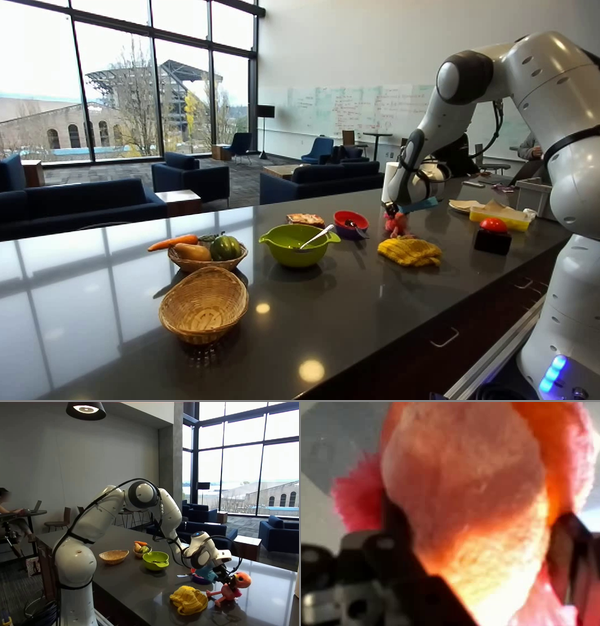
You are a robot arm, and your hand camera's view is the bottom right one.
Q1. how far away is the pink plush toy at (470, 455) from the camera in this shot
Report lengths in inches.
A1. 5.8 inches

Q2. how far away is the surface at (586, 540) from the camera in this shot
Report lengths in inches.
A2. 5.5 inches

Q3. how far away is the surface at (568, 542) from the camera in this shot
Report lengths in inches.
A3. 5.7 inches

